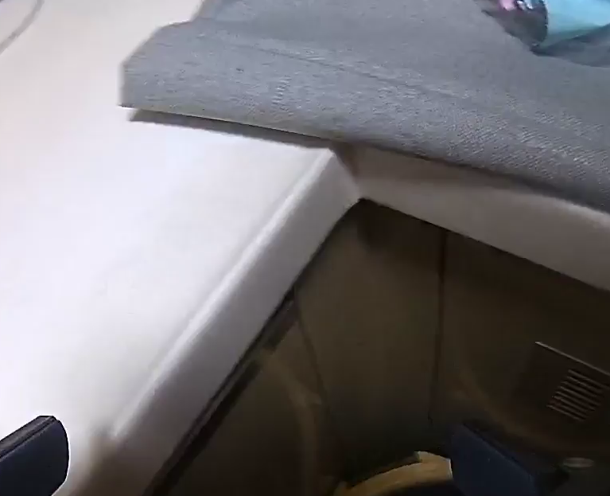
The surface at (158,4) is at a depth of 38 cm.
The scene depth at the surface at (198,220) is 25 cm.
The estimated depth of the surface at (227,16) from the camera is 29 cm.
The straight-line distance between the surface at (148,155) and the surface at (449,33) is 15 cm.
